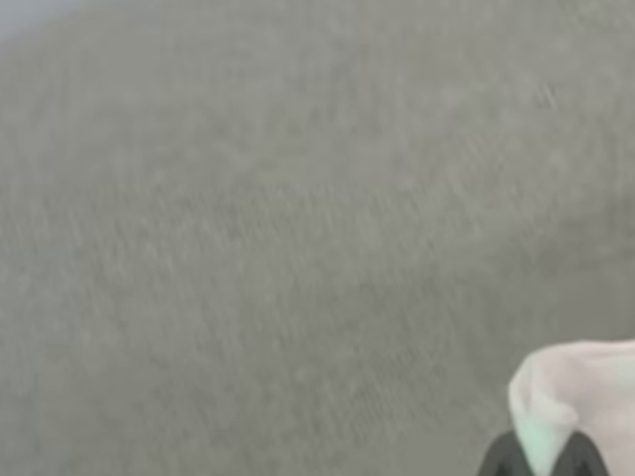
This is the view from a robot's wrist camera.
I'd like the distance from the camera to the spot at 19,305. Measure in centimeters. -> 27.8
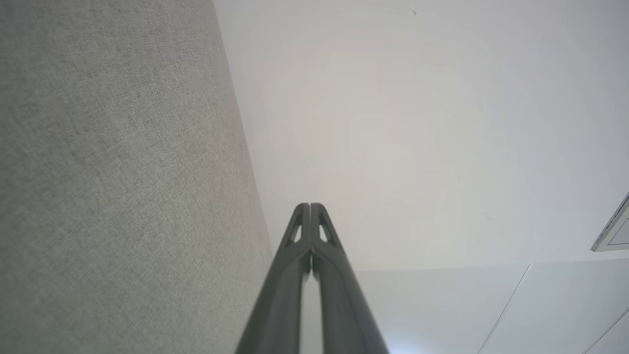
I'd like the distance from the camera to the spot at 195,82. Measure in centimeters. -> 22.4
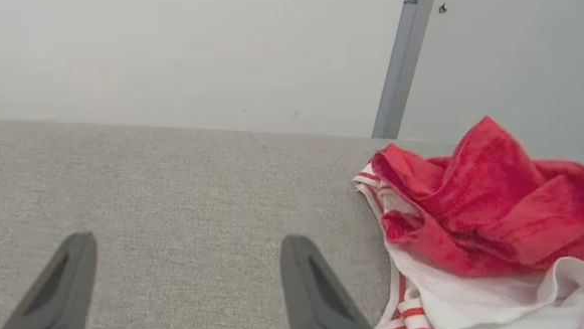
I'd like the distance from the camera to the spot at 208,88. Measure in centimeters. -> 60.3
